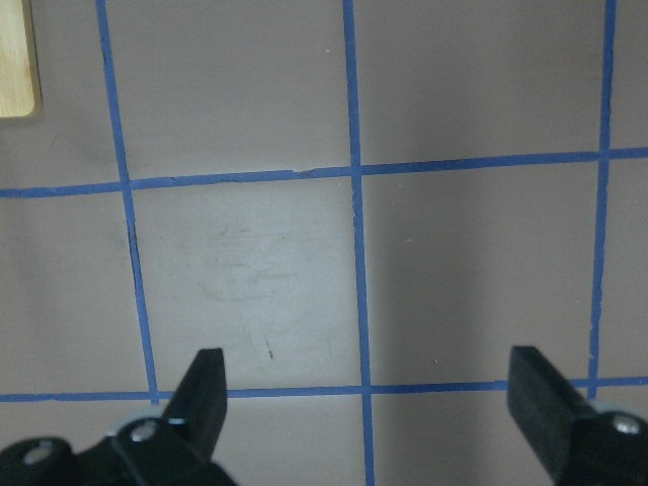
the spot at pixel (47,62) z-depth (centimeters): 47.5
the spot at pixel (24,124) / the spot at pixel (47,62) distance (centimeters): 6.8
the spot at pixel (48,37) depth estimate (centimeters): 47.1
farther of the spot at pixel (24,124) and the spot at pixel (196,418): spot at pixel (24,124)
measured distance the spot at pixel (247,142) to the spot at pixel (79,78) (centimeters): 18.1
